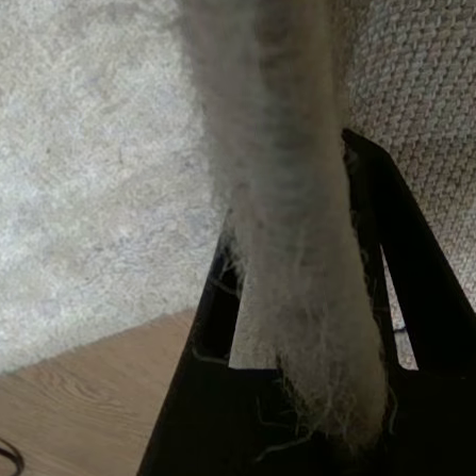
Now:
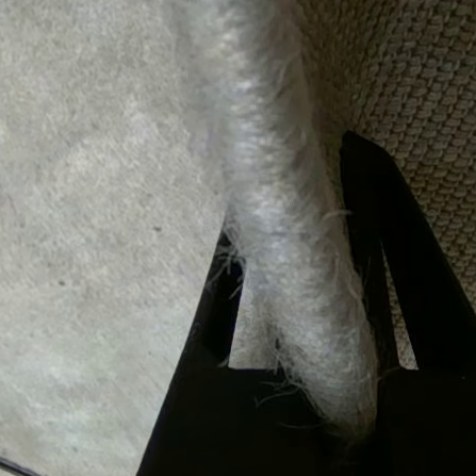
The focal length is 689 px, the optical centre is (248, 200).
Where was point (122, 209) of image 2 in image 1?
out of view
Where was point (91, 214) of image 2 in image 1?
out of view
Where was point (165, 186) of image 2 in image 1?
out of view
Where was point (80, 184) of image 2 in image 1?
out of view
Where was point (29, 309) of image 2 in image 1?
out of view
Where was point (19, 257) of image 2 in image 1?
out of view
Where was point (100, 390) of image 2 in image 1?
out of view
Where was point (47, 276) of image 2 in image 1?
out of view
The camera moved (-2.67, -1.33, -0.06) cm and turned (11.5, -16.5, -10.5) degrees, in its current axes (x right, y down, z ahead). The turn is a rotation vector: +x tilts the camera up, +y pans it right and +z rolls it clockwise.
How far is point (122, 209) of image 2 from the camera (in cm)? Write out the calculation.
In image 1: out of view, so can't triangulate
Depth by eye ~ 38.7 cm
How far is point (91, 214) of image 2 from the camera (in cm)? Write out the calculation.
In image 1: out of view, so can't triangulate
Depth by eye ~ 39.9 cm
